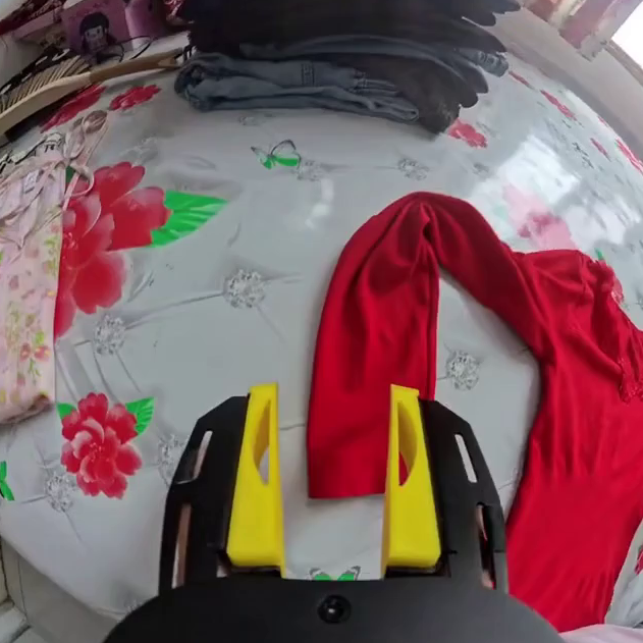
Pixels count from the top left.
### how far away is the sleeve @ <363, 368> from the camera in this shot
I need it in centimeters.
20.8 centimeters

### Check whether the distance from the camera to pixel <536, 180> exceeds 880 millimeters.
no

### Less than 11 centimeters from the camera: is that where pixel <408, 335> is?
no

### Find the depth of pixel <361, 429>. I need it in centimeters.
19.3 centimeters

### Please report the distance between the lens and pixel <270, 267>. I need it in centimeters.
25.0 centimeters

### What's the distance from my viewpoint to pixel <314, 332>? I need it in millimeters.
230 millimeters

